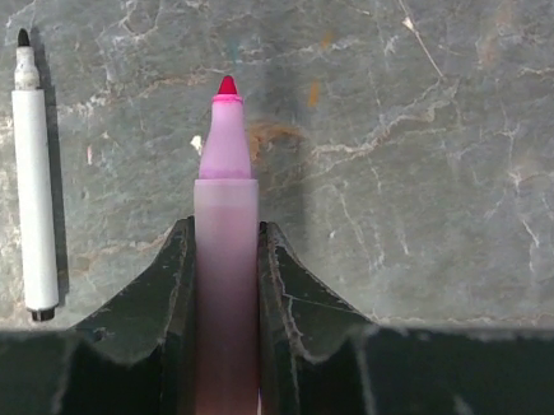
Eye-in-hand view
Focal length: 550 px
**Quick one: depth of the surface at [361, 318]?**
3.4 inches

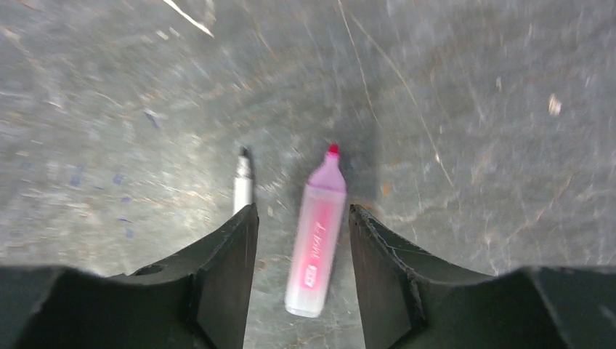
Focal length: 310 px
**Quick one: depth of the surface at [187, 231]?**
7.7 inches

